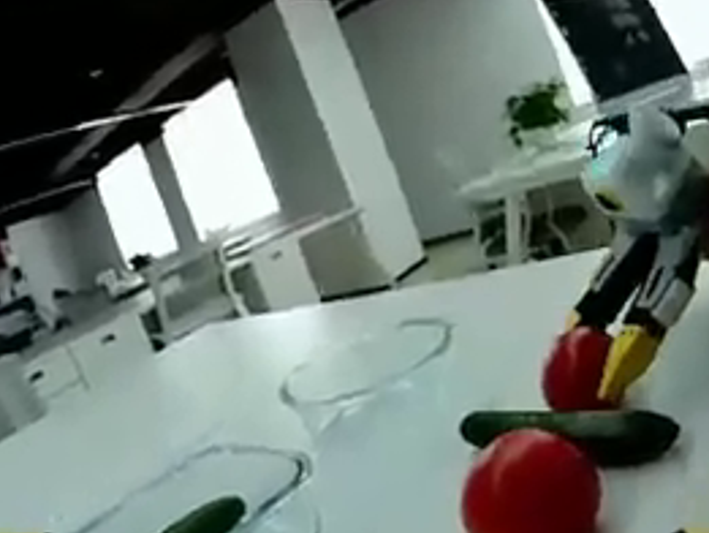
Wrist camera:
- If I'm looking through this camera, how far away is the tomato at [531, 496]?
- 0.25 m.
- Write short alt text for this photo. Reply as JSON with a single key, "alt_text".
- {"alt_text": "Tilted view of a white table with red tomatoes, cucumbers and clear containers, with a robot gripper at the right and an office behind."}
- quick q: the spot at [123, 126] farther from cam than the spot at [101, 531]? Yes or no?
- Yes.
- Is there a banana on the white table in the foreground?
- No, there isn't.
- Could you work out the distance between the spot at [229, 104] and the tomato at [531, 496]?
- 5.49 m.
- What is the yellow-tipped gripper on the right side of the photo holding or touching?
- A red tomato.
